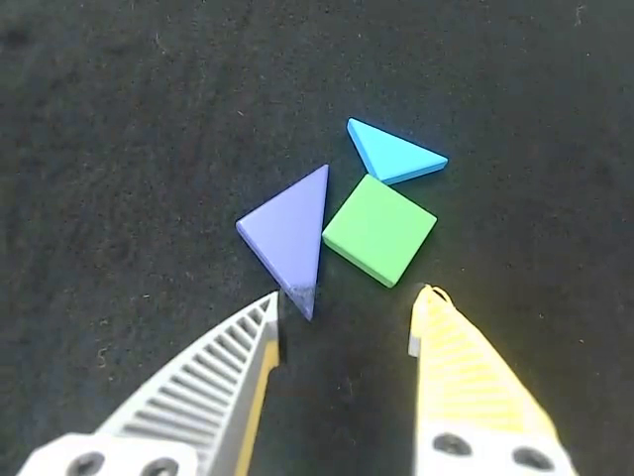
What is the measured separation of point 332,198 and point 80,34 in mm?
146

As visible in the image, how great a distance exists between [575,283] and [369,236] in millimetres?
89

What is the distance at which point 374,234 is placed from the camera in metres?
0.179

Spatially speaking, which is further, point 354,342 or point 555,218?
point 555,218

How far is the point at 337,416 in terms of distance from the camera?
0.531 ft

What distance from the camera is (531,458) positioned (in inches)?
2.87

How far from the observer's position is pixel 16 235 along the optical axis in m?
0.177

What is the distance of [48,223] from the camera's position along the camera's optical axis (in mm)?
180

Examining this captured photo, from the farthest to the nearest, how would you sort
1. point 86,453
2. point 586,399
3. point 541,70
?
point 541,70 → point 586,399 → point 86,453

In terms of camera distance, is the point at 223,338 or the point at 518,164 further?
the point at 518,164

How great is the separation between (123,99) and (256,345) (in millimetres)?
150

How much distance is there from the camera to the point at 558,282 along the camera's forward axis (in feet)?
0.614

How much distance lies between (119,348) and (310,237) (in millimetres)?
81

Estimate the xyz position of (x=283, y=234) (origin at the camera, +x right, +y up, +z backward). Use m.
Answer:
(-0.009, -0.001, -0.176)

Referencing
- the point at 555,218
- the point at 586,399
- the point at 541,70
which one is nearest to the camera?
the point at 586,399

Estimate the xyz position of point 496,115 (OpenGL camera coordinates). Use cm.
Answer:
(9.1, 5.6, -21.7)

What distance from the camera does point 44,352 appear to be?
0.162m

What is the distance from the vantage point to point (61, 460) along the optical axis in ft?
0.226

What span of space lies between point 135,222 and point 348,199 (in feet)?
0.286

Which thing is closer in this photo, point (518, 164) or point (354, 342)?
point (354, 342)

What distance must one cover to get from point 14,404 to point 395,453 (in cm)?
13.3

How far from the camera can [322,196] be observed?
0.183 m

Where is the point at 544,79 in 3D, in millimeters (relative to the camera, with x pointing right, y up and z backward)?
(119, 77, -227)
